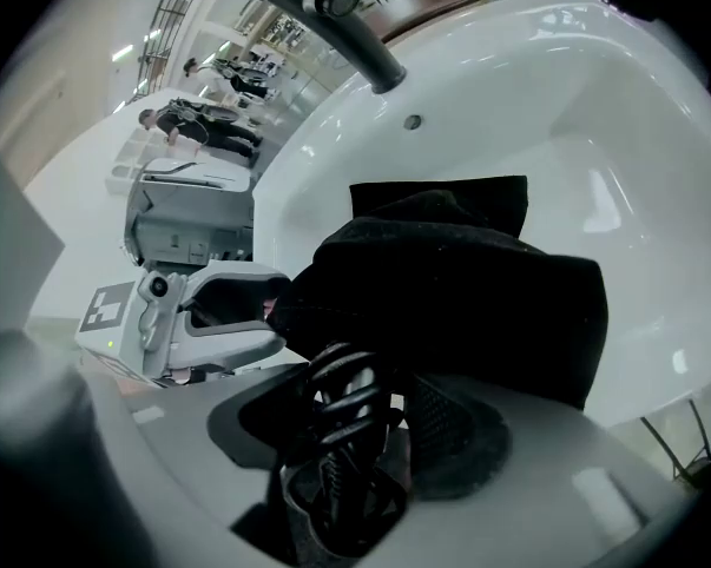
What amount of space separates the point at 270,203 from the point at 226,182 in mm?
1276

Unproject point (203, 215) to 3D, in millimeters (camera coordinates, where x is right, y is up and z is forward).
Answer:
(-1002, 450, 925)

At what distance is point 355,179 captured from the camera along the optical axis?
22.6 cm

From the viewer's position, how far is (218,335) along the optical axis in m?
0.108

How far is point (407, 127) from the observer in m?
0.153

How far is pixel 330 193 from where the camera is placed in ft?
0.812

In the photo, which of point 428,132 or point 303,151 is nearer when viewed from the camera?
point 428,132

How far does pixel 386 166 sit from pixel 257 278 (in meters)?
0.203

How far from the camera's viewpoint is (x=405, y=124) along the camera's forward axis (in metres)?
0.149

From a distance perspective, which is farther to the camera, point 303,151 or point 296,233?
point 296,233

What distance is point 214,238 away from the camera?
105.4cm

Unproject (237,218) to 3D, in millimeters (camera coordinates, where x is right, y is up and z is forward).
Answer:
(-841, 464, 1101)

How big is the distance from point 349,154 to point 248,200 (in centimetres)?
134.3

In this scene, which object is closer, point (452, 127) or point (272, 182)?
point (452, 127)

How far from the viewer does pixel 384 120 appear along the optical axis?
152 millimetres

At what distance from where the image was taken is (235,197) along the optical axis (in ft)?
3.592

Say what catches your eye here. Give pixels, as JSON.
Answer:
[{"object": "black coiled cord", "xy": [346, 389]}]

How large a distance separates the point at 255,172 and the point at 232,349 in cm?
178.3
